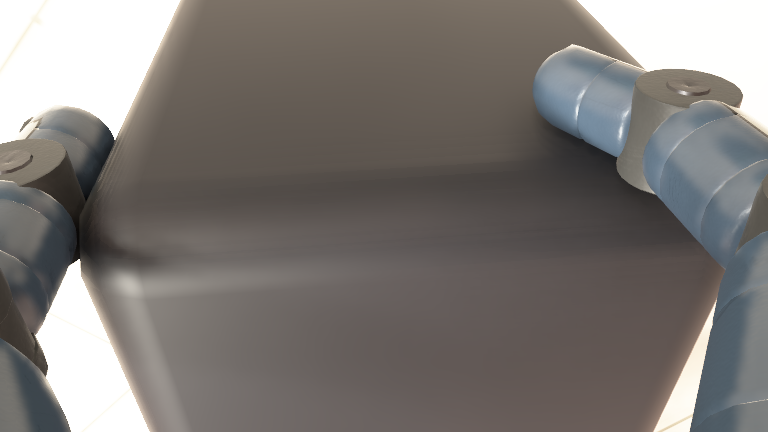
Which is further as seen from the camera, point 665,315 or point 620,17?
point 620,17

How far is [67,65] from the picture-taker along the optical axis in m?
0.514

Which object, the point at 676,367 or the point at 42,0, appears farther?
the point at 42,0

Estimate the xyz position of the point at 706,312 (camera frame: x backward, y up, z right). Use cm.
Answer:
(-12.4, -2.0, 6.6)

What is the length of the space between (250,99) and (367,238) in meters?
0.045

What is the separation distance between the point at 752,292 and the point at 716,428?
0.058ft

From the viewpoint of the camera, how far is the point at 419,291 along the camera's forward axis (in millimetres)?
110

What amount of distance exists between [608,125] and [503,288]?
0.034 metres

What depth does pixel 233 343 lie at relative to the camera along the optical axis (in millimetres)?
113

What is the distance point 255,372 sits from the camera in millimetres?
119

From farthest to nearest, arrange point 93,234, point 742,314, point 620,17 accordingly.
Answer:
1. point 620,17
2. point 93,234
3. point 742,314

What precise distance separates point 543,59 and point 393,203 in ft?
0.206

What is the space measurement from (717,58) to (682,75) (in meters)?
0.475

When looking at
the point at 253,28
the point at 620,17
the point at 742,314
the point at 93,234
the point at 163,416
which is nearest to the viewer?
the point at 742,314

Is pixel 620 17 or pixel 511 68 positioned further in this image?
pixel 620 17

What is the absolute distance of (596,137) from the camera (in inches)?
4.26

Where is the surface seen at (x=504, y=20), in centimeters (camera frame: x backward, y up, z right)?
(-16.3, 5.2, 3.2)

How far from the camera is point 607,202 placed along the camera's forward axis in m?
0.108

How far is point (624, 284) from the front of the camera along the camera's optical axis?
114 mm

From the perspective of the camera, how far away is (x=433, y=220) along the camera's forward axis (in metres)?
0.105

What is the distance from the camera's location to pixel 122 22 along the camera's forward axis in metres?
0.495

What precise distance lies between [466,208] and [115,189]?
0.061 meters

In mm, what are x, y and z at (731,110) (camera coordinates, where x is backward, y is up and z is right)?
(-90, 16, 51)
